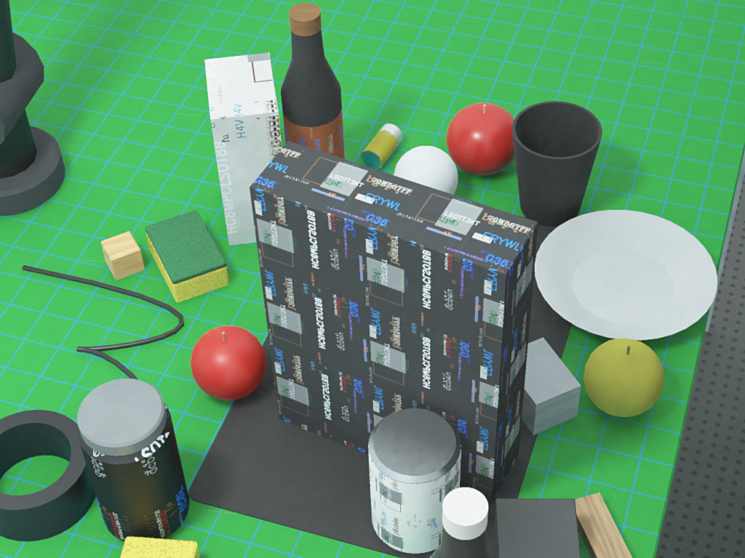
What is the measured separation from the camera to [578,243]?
4.471 feet

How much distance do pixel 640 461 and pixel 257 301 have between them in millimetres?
403

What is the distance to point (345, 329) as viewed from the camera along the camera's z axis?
1.09 metres

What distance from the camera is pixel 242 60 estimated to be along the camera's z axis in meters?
1.33

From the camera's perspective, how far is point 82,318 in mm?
1329

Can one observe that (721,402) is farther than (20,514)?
Yes

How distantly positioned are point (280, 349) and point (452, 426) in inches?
6.63

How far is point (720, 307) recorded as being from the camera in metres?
2.48

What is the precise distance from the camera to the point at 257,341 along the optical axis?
1.23 meters

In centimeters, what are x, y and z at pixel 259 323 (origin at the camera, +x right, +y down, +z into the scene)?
(-11.0, 4.4, 131.8)

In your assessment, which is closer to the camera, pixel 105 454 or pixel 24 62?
pixel 105 454

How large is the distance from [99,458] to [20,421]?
0.15 m

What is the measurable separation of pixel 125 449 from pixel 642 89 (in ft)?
2.59

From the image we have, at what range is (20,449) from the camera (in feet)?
3.94

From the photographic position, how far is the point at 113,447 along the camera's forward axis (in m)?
1.05

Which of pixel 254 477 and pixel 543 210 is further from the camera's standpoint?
pixel 543 210

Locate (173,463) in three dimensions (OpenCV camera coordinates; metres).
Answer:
(-0.162, 0.150, 1.102)

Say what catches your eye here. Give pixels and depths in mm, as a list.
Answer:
- plate [626,275]: 1342 mm
